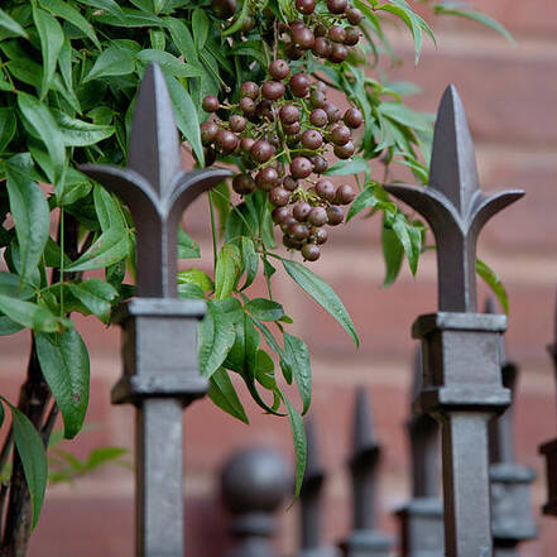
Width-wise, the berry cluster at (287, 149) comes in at 0.06 metres.
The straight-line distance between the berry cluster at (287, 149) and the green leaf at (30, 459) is 0.14 metres.
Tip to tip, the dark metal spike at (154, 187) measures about 0.08 metres.
